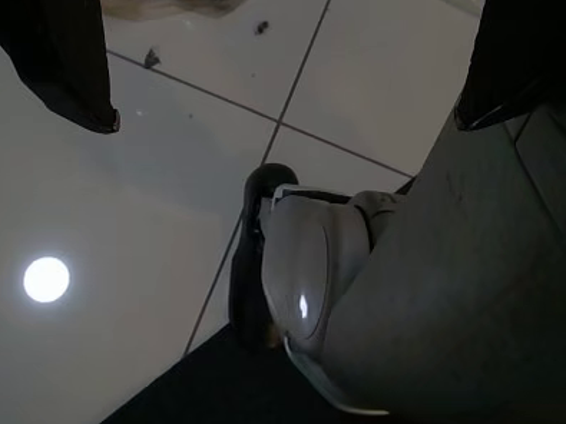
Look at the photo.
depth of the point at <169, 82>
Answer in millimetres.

627

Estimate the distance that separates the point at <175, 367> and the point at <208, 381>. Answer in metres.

0.036

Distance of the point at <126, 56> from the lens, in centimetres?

62.2

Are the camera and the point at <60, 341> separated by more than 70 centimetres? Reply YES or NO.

NO

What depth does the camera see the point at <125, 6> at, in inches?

24.7

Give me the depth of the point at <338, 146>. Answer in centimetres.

65.5

